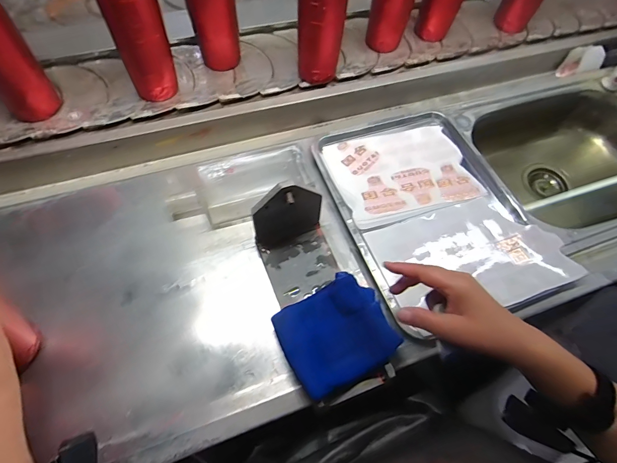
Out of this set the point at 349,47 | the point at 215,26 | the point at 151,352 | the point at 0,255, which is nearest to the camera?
the point at 151,352

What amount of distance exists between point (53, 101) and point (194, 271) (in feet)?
1.28

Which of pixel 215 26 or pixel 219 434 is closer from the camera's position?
pixel 219 434

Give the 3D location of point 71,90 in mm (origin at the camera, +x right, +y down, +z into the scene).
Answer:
(-423, -250, 622)

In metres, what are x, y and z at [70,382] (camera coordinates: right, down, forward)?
(-0.288, 0.183, 0.422)

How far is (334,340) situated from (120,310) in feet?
0.95

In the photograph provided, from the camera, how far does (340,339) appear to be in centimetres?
42.6

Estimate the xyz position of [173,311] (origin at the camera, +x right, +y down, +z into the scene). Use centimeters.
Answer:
(-18.2, 10.8, 47.2)

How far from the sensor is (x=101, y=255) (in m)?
0.51

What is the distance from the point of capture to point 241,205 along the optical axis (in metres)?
0.53

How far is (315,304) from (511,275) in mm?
302

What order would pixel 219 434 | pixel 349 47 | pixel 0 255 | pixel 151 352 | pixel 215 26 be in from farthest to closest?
pixel 349 47
pixel 215 26
pixel 0 255
pixel 151 352
pixel 219 434

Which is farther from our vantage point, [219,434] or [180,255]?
[180,255]

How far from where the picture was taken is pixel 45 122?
22.97 inches

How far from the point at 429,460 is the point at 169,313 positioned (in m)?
0.35

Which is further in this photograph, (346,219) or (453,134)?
(453,134)

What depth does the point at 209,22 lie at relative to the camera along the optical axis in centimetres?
59.2

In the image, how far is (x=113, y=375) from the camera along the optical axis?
16.84 inches

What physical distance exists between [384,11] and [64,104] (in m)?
0.60

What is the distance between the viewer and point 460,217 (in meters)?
0.57

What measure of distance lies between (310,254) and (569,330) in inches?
41.93

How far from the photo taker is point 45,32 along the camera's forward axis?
0.71 metres

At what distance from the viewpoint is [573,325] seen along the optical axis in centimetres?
110.5
